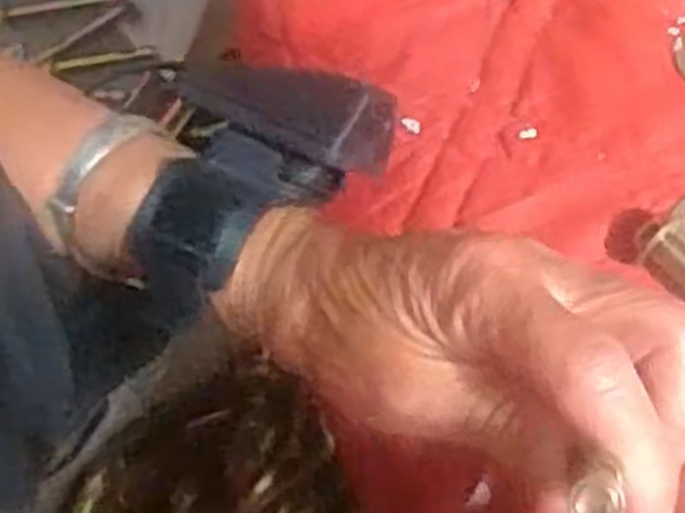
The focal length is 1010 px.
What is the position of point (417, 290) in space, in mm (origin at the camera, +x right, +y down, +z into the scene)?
(20, 9, 259)

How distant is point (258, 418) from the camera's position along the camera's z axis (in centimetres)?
57.8

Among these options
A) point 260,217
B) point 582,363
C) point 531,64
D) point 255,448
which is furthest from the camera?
point 255,448

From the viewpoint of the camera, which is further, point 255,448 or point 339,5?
point 255,448

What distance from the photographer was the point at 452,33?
40.0 centimetres

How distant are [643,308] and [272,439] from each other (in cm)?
35.0

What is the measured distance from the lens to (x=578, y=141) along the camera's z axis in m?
0.380

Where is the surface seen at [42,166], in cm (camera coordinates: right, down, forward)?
(-9.1, -2.8, 31.4)

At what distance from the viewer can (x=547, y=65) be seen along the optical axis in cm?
39.3

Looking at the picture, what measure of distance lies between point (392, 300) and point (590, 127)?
0.159 meters

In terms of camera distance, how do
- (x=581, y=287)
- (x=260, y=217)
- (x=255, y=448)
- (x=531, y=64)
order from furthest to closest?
(x=255, y=448)
(x=531, y=64)
(x=260, y=217)
(x=581, y=287)

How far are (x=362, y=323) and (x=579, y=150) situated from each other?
0.508ft

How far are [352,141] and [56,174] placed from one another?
0.091 meters

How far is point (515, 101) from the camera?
39.0 centimetres

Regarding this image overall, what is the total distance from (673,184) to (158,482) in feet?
1.120

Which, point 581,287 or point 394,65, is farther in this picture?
point 394,65

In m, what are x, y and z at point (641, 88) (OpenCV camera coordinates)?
(0.117, -0.066, 0.385)

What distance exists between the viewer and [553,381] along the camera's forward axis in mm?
230

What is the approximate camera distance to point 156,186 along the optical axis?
307 mm

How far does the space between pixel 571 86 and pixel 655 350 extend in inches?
6.57

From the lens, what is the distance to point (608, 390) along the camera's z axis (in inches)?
8.95

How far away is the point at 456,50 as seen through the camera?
1.306ft

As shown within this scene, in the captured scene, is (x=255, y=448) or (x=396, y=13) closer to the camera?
(x=396, y=13)
